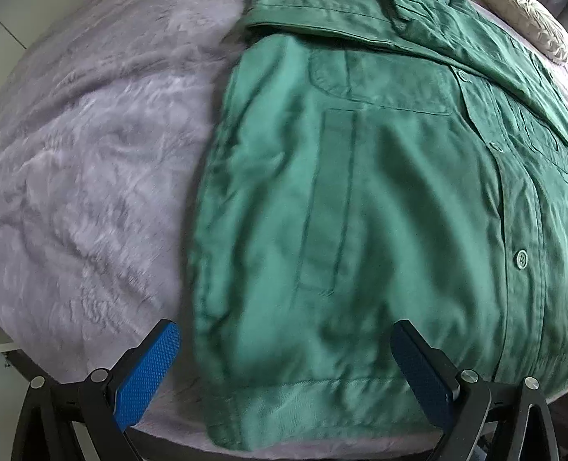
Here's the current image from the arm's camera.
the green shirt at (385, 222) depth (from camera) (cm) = 14
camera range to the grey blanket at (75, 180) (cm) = 17
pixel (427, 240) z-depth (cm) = 14
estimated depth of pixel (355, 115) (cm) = 17
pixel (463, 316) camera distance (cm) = 12
